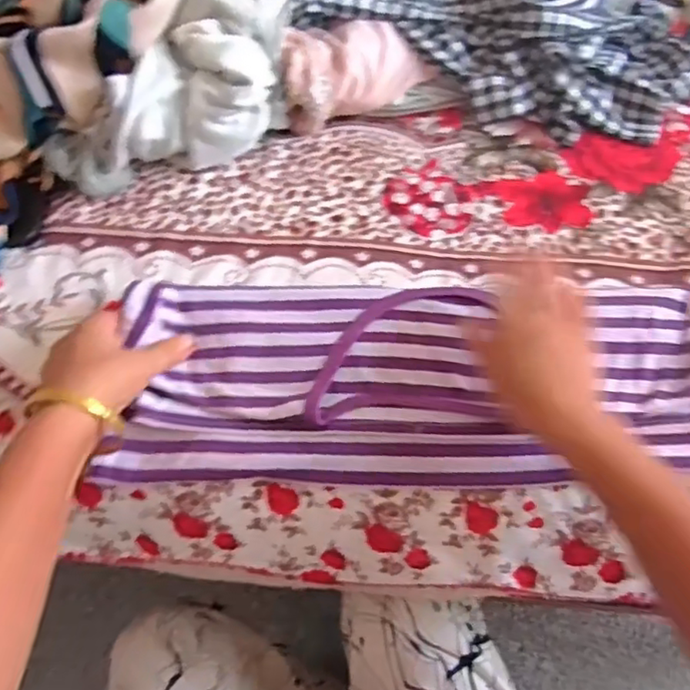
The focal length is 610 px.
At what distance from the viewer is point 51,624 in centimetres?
87.7

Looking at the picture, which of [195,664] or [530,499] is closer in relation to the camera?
[530,499]

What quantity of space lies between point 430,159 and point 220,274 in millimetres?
231

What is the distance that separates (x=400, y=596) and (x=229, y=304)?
0.27 m

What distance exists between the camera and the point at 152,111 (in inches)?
22.41

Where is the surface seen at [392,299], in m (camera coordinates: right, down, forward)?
(0.041, -0.035, 0.488)

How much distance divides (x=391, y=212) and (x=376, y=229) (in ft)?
0.09

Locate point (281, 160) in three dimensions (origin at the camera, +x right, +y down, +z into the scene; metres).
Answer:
(-0.055, -0.176, 0.623)

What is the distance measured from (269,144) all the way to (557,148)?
285 mm

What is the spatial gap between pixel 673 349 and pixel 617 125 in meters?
0.27

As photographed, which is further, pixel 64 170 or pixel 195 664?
pixel 64 170

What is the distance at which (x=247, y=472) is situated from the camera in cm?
45.1

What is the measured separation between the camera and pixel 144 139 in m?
0.59

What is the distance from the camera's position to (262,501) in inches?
17.97

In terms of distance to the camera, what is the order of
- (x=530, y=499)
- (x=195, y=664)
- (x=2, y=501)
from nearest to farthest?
1. (x=2, y=501)
2. (x=530, y=499)
3. (x=195, y=664)

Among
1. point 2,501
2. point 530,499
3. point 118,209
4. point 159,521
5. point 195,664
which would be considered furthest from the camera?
point 118,209

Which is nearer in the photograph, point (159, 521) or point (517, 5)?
point (159, 521)

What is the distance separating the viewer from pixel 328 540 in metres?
0.45

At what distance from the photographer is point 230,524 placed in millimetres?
463

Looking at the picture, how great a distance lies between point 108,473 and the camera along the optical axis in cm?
46.1

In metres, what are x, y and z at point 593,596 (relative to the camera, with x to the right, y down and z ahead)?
(0.187, 0.189, 0.423)

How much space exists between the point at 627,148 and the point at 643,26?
15.8cm

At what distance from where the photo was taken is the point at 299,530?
1.501 feet
